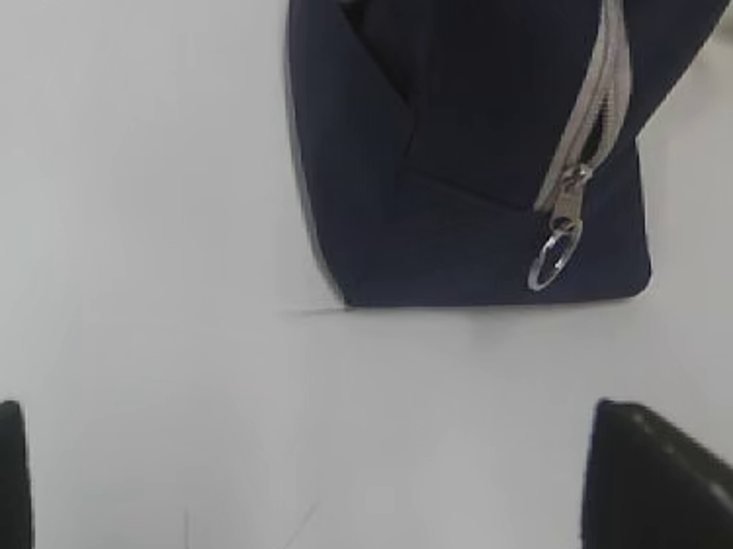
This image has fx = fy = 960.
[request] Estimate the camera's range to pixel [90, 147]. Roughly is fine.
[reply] Maybe 19 inches.
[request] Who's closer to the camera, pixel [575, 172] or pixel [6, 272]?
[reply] Pixel [575, 172].
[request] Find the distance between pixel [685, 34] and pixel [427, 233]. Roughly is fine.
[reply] Approximately 5 inches.
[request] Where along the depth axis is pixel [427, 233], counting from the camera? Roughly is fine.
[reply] Depth: 15 inches.
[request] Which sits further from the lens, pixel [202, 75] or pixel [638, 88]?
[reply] Pixel [202, 75] sits farther back.
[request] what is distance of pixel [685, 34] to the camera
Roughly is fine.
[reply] Looks like 13 inches.
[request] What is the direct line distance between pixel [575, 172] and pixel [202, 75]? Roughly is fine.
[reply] Looks like 10 inches.
